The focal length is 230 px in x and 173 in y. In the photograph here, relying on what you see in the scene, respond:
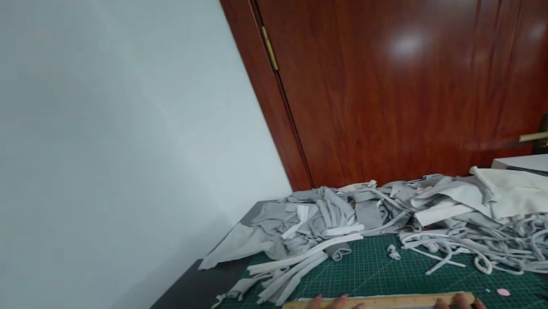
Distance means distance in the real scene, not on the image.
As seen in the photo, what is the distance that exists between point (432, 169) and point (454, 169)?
7.9 cm

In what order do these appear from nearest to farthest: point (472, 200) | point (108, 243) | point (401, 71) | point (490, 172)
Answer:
point (472, 200), point (490, 172), point (401, 71), point (108, 243)

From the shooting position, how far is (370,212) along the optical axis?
0.566 m

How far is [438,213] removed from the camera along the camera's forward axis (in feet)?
1.348

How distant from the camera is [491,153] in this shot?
661mm

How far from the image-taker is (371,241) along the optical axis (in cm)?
46.6

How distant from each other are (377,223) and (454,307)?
0.314 m

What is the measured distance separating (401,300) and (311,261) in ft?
0.697

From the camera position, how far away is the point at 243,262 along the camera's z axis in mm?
531

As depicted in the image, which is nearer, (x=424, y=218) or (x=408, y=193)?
(x=424, y=218)

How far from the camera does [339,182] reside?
0.869 metres

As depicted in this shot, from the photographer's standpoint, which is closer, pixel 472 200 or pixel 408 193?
pixel 472 200

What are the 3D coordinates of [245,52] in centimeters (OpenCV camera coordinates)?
(-6.0, -37.5, 82.5)

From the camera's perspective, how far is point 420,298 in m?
0.270

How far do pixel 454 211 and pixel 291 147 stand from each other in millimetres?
610

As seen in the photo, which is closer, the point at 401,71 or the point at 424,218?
the point at 424,218

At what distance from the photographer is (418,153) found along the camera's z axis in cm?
75.8

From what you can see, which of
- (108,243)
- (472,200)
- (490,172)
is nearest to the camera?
(472,200)

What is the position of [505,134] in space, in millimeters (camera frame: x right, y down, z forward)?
(771, -118, 632)

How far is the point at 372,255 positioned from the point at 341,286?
0.117 m

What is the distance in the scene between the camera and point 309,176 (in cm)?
89.3

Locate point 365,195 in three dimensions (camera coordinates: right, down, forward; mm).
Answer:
(260, 150, 625)

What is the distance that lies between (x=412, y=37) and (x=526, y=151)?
2.060 feet
